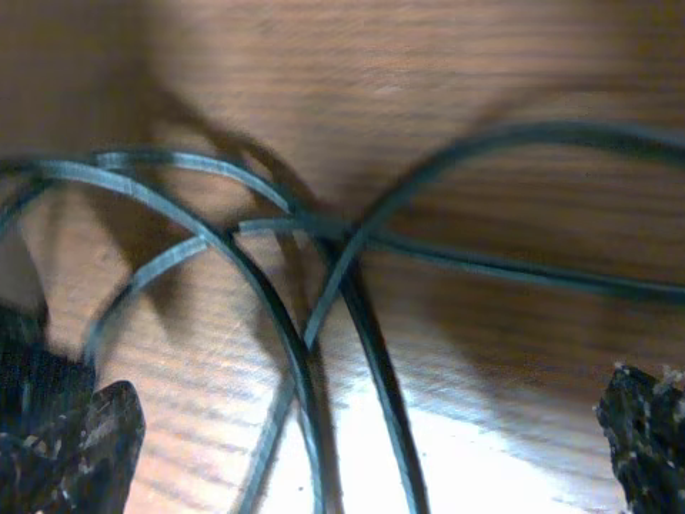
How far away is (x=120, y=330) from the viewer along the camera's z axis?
147 mm

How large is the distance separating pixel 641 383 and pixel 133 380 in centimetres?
13.7

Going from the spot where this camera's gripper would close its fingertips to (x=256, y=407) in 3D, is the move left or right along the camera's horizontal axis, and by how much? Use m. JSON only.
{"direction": "left", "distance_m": 0.028}

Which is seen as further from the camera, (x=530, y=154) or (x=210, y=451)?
(x=210, y=451)

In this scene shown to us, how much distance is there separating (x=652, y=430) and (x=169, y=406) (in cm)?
12.5

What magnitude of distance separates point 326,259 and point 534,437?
68 millimetres

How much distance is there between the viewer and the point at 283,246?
5.04 inches

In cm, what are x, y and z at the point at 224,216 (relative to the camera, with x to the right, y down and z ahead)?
(-3.3, -1.2, 13.3)

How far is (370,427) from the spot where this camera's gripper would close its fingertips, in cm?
3.0

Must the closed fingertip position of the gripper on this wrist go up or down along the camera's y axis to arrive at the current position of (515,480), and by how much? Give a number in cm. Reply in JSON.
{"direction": "down", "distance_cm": 2.0}

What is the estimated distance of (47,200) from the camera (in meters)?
0.153

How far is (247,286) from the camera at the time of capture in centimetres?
13.2

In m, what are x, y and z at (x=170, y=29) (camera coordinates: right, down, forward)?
(-0.050, -0.067, 0.136)

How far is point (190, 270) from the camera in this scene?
0.452 feet

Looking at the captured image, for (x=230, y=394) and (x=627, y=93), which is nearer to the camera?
(x=627, y=93)

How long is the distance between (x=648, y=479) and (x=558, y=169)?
65 millimetres

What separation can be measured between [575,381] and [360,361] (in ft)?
0.172

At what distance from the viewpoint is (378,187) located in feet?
0.390

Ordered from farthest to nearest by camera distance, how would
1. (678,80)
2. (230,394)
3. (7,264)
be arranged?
(7,264), (230,394), (678,80)

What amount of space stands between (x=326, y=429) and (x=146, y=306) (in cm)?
6.6

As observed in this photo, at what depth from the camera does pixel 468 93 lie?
111 mm

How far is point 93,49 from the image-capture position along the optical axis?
0.145 meters

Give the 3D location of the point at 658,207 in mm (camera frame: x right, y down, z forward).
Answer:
(70, -11, 99)

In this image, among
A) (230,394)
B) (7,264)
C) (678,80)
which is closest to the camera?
(678,80)

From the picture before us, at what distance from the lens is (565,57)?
0.340 feet

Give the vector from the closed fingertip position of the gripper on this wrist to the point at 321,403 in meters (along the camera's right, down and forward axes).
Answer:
(-0.009, 0.005, 0.032)
